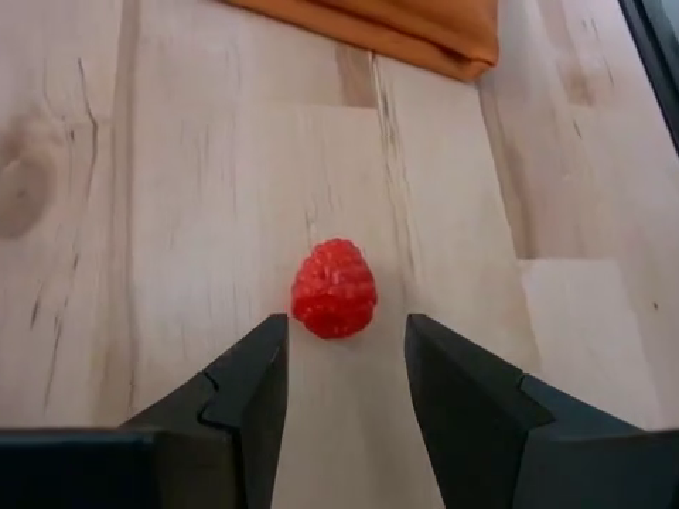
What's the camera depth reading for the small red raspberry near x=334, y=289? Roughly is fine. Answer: Looking through the camera, the small red raspberry near x=334, y=289 is about 0.12m away.
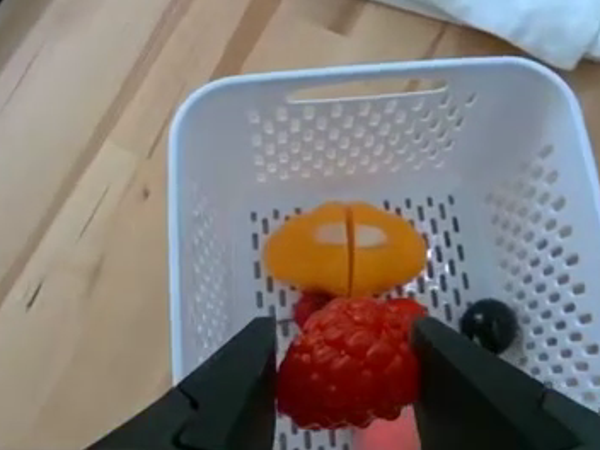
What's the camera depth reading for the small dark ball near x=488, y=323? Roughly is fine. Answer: Looking through the camera, the small dark ball near x=488, y=323 is about 0.24m away.
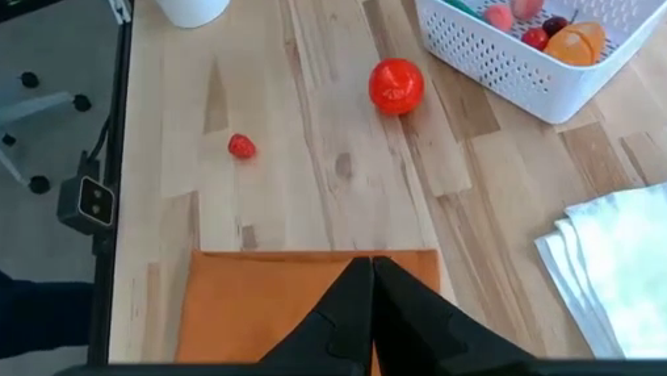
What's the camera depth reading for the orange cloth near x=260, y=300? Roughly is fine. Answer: Looking through the camera, the orange cloth near x=260, y=300 is about 0.36m away.
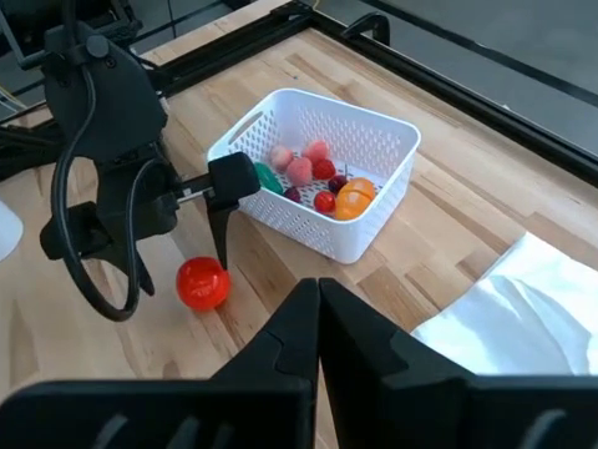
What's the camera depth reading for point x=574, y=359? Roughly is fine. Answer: Looking through the camera, point x=574, y=359 is about 0.31m away.
